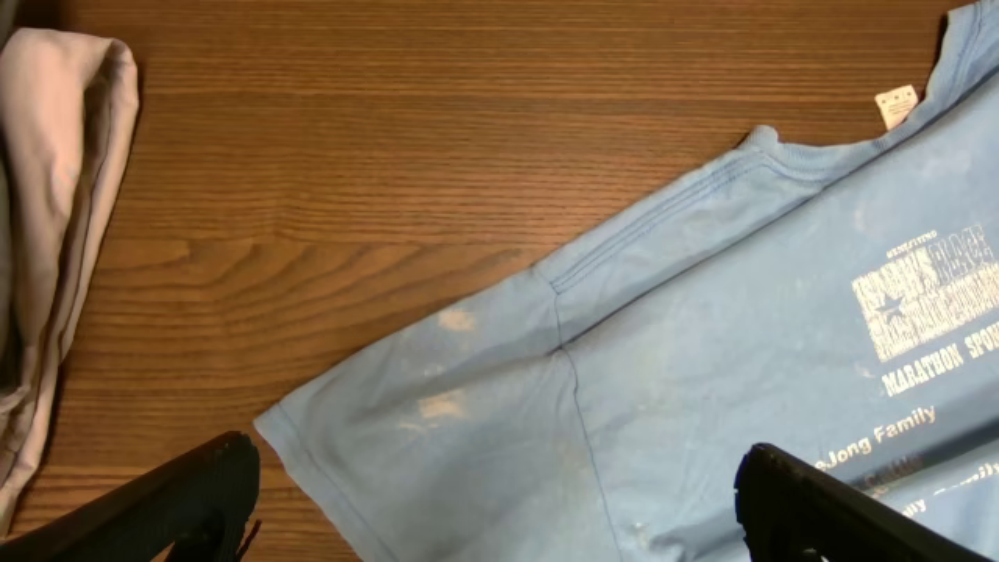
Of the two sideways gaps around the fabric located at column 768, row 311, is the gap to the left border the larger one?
yes
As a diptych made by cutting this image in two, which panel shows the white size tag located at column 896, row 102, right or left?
right
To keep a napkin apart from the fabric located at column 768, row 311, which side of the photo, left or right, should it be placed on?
left
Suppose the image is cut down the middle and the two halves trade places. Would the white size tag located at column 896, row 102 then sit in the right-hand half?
no
